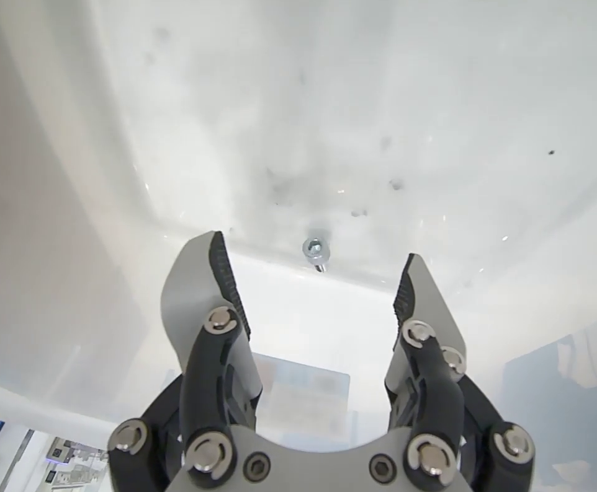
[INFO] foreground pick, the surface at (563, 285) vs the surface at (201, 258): surface at (201, 258)
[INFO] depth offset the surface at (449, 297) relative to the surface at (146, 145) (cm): 3
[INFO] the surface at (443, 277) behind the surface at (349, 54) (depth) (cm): 6
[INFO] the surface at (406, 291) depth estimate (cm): 11
